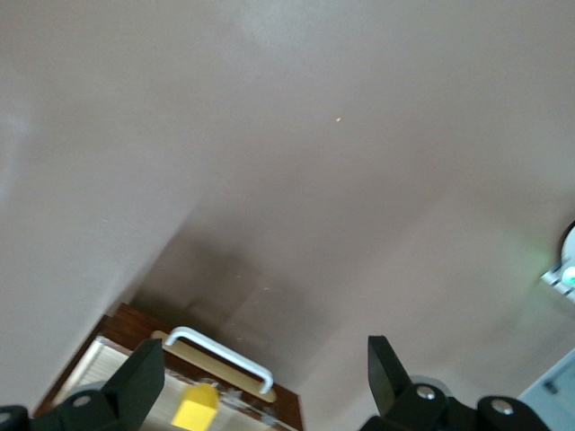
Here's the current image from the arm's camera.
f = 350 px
In the plane at right angles to the fingers, the tool must move to align with the yellow block seen at (x=196, y=412) by 11.8cm left and 25.4cm down.
Straight-line range from the fingertips to the white handle seen at (x=181, y=331): 35.2cm.
